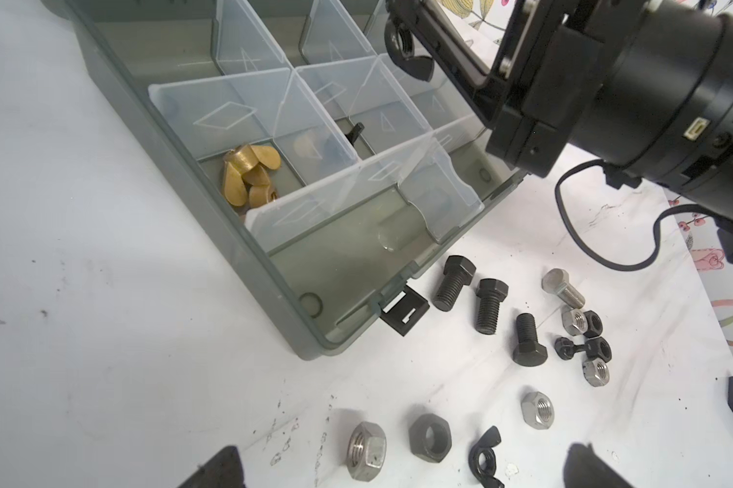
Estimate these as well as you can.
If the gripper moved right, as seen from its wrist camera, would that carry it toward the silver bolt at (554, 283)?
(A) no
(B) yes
(B) yes
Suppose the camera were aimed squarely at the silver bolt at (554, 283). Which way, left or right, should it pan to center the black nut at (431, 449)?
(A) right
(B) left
(B) left
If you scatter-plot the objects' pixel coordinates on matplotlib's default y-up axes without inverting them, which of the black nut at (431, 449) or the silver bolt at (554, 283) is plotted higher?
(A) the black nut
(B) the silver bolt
(A) the black nut
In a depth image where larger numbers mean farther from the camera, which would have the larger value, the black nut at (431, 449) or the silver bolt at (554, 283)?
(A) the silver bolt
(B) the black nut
(A) the silver bolt
